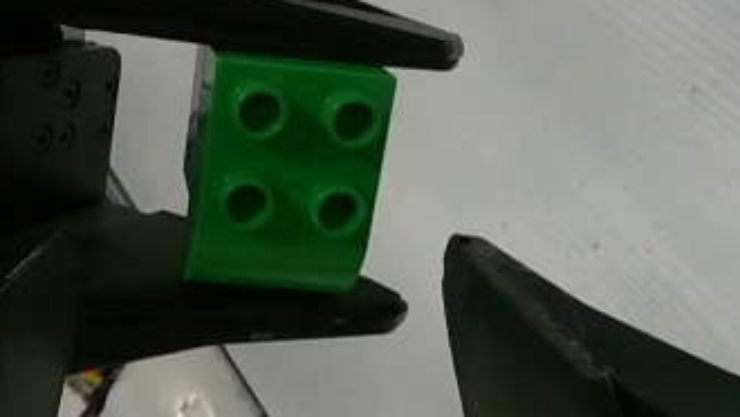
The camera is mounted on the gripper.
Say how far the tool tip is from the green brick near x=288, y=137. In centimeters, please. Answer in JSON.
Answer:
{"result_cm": 2.0}
